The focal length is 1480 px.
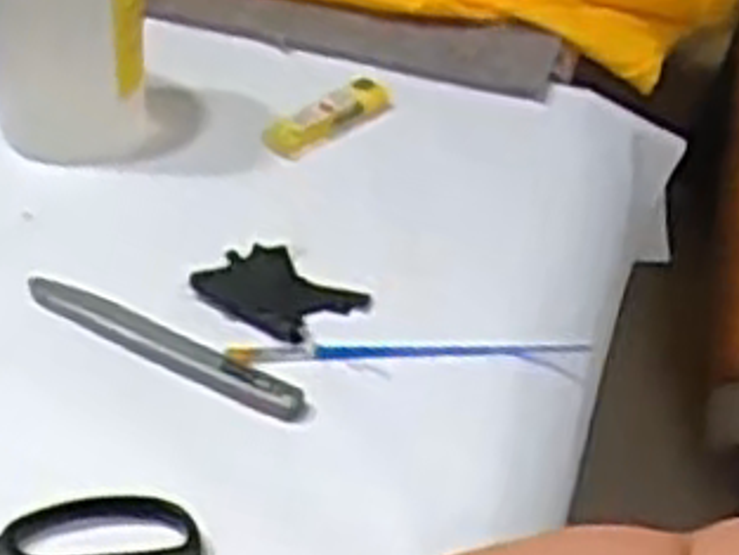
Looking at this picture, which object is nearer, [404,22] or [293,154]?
[293,154]

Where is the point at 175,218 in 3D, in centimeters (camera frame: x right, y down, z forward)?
(-9.7, -2.9, 73.8)

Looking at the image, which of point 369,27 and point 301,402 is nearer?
point 301,402

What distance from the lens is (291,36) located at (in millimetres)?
852

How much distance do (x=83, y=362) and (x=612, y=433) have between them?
1.004 meters

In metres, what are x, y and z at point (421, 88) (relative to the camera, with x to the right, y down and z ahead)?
(0.028, -0.104, 0.821)

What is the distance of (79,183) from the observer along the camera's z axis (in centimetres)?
73.4

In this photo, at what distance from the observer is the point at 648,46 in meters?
0.888

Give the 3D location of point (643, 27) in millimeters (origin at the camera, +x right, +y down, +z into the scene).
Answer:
(162, -148, 892)

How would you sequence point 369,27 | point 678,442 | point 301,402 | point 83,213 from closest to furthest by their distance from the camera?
point 301,402
point 83,213
point 369,27
point 678,442

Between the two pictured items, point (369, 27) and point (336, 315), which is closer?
point (336, 315)

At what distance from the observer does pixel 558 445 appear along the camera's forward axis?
672 millimetres

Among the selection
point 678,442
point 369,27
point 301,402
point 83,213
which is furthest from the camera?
point 678,442

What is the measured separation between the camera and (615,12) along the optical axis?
889 millimetres

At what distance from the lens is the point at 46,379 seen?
0.652 m

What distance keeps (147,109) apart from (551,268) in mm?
253

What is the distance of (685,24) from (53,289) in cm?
45.5

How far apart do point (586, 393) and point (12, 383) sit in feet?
0.850

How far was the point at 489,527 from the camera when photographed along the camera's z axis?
658 millimetres

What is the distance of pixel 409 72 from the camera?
836 millimetres

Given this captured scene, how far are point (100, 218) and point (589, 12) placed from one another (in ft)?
1.071

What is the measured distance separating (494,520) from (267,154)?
231mm

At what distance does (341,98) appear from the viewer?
0.789 metres
